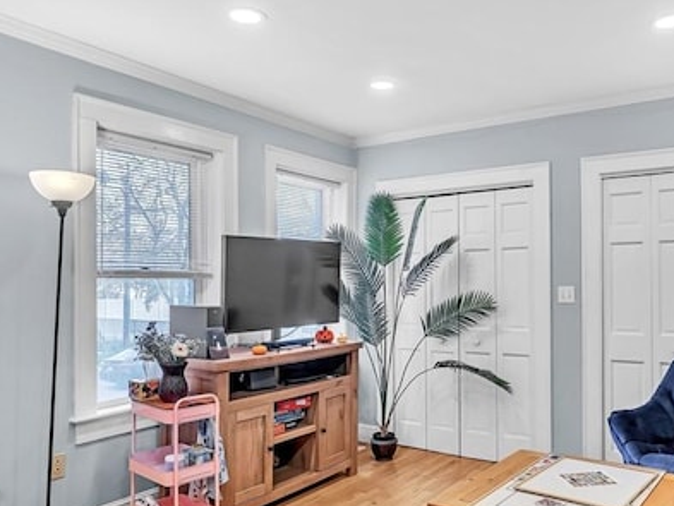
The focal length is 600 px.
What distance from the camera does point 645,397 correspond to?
3538 mm

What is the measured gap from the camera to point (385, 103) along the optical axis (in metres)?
4.01

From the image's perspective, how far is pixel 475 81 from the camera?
3.53 metres

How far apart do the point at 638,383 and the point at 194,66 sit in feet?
10.7

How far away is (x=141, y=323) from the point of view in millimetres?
3529

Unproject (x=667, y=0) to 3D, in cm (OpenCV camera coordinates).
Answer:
(141, -108, 243)

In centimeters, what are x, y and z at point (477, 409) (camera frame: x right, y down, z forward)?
(105, 116, 428)

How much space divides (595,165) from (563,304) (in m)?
0.95

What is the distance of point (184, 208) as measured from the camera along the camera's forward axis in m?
3.80

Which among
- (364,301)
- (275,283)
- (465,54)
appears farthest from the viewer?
(364,301)

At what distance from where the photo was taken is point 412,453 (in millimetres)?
4477

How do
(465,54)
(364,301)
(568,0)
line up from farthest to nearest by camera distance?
(364,301), (465,54), (568,0)

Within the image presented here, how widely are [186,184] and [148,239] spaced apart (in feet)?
1.47

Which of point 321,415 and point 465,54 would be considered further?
point 321,415

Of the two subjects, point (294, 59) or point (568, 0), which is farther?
point (294, 59)

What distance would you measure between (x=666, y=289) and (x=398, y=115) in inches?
85.1

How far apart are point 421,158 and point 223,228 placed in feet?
5.46

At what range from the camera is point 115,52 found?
10.8 ft

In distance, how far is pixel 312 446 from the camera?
381 cm

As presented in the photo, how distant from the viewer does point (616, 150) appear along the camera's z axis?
12.2 feet

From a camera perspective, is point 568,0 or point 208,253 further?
point 208,253

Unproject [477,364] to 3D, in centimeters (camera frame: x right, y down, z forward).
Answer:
(105, 83, 430)

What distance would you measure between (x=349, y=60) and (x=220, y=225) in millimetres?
1314
